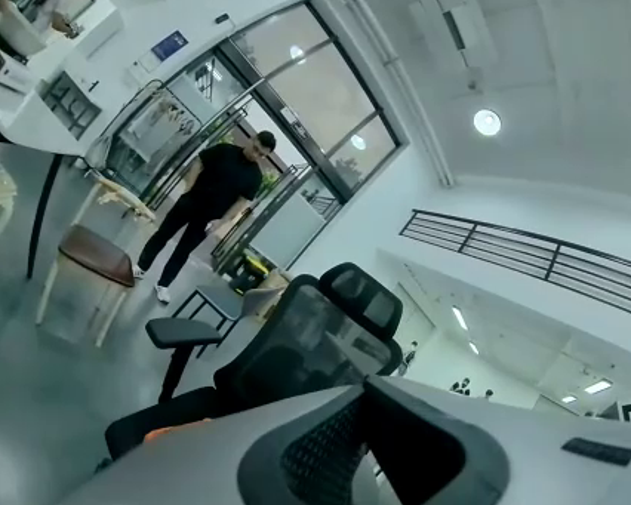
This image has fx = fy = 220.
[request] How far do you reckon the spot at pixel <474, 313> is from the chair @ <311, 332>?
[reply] 4.45 metres.
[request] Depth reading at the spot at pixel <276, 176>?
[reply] 4.25 metres.
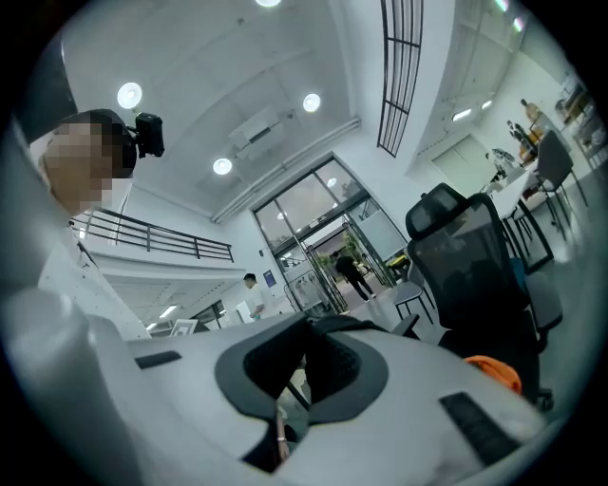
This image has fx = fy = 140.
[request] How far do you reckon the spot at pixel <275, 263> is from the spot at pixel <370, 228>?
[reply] 3.01 metres.
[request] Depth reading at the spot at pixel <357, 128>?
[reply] 4.18 metres.
